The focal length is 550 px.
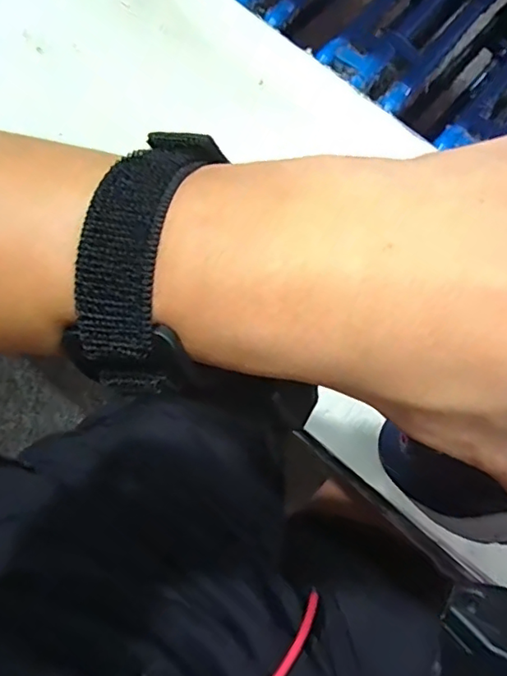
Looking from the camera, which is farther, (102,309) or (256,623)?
(256,623)

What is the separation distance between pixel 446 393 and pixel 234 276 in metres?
0.059

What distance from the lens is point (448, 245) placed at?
0.432ft

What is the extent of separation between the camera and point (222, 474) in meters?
0.520

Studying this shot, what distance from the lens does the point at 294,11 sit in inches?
20.16

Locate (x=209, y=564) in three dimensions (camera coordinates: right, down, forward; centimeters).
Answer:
(-3.5, 17.8, 46.2)

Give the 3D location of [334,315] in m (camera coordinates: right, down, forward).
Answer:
(0.019, -0.006, 0.130)

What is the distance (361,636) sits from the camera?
487 millimetres

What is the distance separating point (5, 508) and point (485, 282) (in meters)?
0.445

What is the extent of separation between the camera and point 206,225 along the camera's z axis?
0.440ft

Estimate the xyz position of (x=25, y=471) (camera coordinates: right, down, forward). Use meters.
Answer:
(-0.194, 0.111, 0.485)

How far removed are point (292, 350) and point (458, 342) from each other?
40 millimetres

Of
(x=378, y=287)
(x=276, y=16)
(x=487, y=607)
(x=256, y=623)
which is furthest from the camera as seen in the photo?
(x=276, y=16)

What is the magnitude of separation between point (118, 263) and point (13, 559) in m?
0.386

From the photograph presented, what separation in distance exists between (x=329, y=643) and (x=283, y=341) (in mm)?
425

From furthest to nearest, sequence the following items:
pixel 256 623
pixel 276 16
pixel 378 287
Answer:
pixel 276 16 → pixel 256 623 → pixel 378 287

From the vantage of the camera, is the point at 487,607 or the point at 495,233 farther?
the point at 487,607

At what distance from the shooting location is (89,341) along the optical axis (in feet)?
0.481

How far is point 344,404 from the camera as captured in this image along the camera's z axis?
39.0 centimetres

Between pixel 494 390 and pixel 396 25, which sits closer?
pixel 494 390

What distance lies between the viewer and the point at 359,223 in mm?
132

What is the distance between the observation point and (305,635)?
0.443m

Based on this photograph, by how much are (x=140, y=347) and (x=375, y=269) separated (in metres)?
0.062
